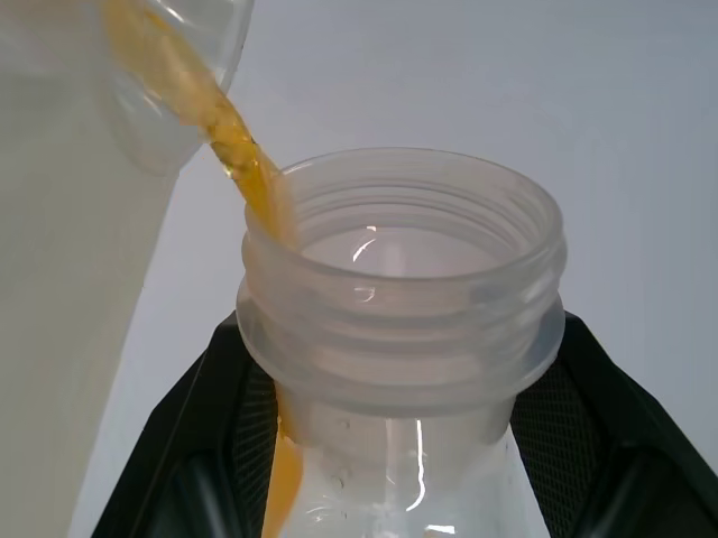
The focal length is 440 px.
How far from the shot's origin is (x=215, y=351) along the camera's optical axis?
0.231 ft

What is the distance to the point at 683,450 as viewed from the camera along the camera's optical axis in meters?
0.060

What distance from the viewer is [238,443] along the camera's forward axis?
61 millimetres

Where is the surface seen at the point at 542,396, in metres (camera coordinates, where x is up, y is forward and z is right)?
(-0.021, 0.074, 0.032)

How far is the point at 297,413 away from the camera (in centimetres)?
7.3

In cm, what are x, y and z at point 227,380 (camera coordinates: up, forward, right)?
(-1.7, 6.5, -1.9)

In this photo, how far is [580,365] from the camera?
69 millimetres

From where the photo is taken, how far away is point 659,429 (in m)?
0.061

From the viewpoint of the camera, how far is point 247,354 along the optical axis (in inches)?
2.71

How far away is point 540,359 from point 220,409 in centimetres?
5.0

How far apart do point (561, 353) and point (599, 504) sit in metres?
0.022

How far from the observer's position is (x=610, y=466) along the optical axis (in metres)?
0.060

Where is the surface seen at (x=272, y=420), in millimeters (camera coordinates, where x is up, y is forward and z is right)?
(-26, 74, -13)

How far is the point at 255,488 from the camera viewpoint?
0.068 meters
